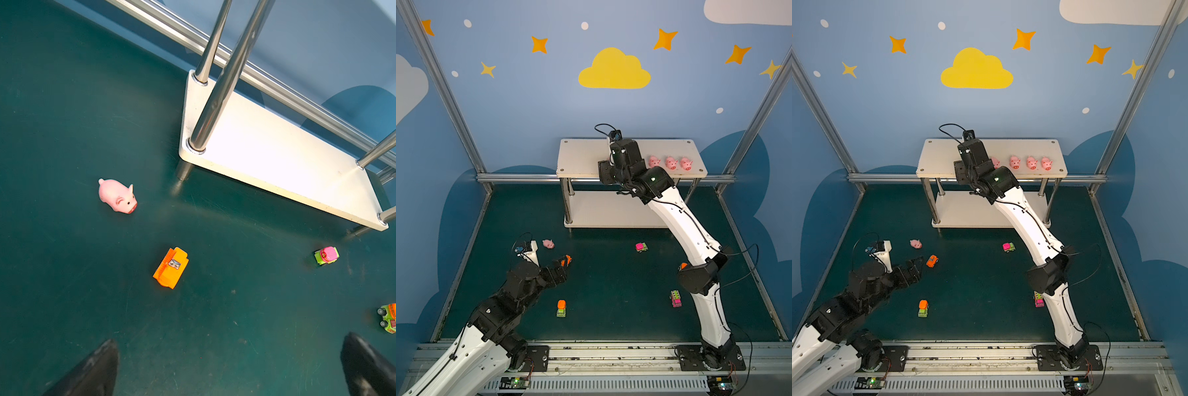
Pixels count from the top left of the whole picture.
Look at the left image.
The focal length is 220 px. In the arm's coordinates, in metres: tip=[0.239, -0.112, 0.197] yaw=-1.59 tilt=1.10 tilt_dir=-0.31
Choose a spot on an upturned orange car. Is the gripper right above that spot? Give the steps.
Upturned orange car: pixel (171, 268)
Spot straight below the gripper: (139, 361)
Error right in the image: about 0.013 m
Error up in the image: about 0.088 m
Image right, in the arm's axes = (cos(yaw), sin(yaw)) = (cos(-1.59), sin(-1.59)) = (-0.019, -1.000)
Image up, in the arm's axes = (-sin(yaw), cos(yaw)) = (1.000, -0.019)
Move = error right * image right + error up * image up = 0.013 * (-0.019, -1.000) + 0.088 * (1.000, -0.019) = (0.088, -0.015) m
Goal = tip + move = (0.239, -0.112) + (0.088, -0.015) = (0.327, -0.127) m
Distance to move = sqrt(0.088^2 + (-0.015)^2) = 0.089 m
Lined up (within 0.02 m)? 0.089 >= 0.02, so no
